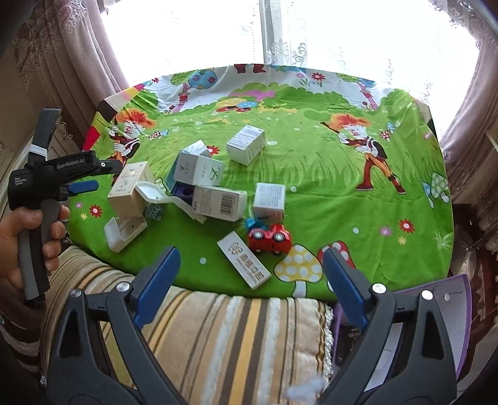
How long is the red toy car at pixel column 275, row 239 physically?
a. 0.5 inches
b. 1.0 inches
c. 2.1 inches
c
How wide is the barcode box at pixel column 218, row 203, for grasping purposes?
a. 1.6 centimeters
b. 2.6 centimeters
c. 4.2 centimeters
c
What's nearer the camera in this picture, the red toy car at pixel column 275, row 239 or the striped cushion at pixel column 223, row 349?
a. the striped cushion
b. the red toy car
a
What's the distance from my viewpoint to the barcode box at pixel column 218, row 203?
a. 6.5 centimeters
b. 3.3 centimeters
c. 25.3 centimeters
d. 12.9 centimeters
c
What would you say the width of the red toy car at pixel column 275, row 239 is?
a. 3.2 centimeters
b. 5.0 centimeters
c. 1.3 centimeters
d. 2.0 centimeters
a
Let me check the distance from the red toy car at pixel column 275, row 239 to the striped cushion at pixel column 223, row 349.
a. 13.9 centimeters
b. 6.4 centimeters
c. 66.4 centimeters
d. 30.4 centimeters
a
